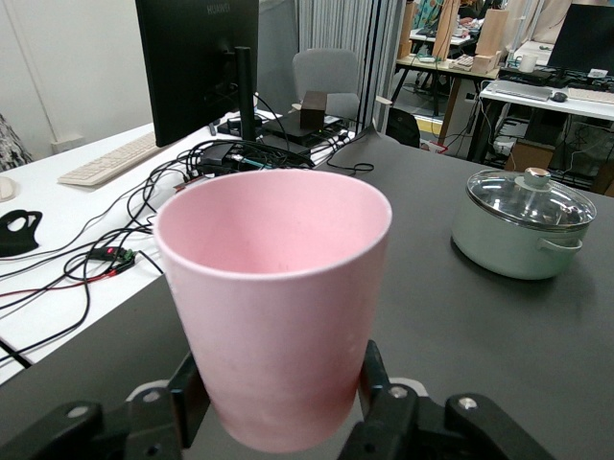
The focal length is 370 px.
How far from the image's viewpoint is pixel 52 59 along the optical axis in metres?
1.906

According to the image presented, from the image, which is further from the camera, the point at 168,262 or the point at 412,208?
the point at 412,208

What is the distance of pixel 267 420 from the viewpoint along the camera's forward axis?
0.364 feet

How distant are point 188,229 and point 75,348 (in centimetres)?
58.4

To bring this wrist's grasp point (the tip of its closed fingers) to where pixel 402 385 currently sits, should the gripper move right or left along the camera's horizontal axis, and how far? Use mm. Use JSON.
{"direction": "right", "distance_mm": 40}

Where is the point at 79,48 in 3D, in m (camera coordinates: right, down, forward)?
(-1.247, -1.004, 1.989)

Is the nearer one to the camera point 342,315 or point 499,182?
point 342,315

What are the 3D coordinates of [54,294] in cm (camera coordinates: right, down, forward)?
(-46.1, 10.9, 66.4)

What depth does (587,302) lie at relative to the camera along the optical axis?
0.696 m

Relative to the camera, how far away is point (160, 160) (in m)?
1.126

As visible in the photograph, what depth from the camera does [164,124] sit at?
32.77 inches

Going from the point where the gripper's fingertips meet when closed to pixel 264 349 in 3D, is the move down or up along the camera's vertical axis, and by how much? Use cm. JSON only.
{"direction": "up", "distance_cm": 3.5}

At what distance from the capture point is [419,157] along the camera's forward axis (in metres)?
1.198

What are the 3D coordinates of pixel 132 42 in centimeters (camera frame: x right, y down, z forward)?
(-106.9, -115.6, 222.3)

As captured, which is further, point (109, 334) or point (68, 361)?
point (109, 334)

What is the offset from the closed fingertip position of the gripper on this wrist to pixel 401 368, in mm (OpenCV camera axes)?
(150, 143, 400)

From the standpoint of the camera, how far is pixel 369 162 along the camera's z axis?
1153 millimetres

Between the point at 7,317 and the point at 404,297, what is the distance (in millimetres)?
685

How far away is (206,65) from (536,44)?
2.808 m

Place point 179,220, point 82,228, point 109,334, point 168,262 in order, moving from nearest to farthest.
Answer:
1. point 168,262
2. point 179,220
3. point 109,334
4. point 82,228

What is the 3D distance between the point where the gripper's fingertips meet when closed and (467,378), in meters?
0.488

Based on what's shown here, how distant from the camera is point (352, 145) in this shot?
4.101ft

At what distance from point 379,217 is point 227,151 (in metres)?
1.000

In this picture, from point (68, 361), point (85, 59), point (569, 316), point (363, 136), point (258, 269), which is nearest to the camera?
point (258, 269)

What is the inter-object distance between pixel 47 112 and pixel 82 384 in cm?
200.1

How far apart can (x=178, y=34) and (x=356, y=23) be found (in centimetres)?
169.1

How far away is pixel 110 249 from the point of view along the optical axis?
75.6 centimetres
